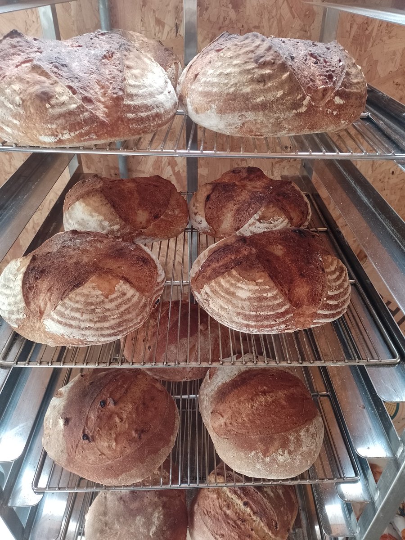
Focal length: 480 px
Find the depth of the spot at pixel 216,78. approximately 20.6 inches
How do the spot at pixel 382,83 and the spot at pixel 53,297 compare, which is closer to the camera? the spot at pixel 53,297
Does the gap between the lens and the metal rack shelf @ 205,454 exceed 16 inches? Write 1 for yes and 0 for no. 1
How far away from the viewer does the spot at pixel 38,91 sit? approximately 18.7 inches
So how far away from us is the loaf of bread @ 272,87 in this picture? approximately 19.9 inches
